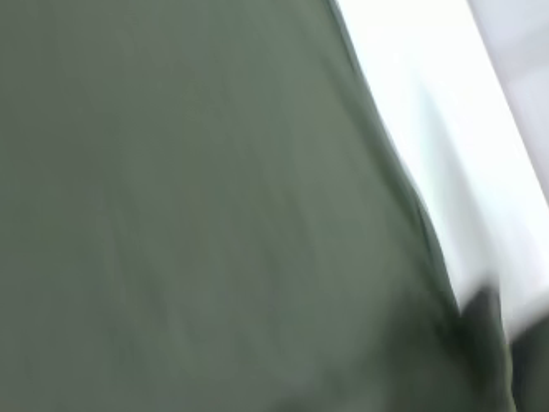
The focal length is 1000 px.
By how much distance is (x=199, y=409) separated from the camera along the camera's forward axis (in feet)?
1.218

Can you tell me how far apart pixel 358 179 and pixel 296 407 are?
0.587ft

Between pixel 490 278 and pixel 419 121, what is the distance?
0.396ft

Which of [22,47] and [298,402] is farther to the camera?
[298,402]

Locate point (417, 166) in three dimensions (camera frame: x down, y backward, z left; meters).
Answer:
(-0.027, -0.683, -0.095)

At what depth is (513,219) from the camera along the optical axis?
0.836 metres

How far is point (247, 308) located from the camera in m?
0.425

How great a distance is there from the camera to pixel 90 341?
0.333 meters

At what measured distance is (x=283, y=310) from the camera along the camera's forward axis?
0.450 metres

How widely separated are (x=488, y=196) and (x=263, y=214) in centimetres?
37.2

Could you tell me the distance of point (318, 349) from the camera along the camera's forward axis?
463 millimetres

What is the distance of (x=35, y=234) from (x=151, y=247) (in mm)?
65

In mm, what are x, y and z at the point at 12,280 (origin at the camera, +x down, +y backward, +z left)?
(23, -309, 81)

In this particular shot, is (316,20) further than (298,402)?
Yes

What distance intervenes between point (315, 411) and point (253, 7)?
22.1 cm

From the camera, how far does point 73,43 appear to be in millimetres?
386

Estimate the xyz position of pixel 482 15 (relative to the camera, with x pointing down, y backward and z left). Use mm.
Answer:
(-178, -954, -192)

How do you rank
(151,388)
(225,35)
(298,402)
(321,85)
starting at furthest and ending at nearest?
(321,85)
(225,35)
(298,402)
(151,388)

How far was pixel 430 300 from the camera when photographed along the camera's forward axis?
59.8cm

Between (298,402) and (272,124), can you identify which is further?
(272,124)

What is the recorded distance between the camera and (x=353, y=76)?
2.029 ft

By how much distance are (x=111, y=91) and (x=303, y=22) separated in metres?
0.218

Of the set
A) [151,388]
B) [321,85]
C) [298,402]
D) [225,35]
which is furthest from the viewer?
[321,85]
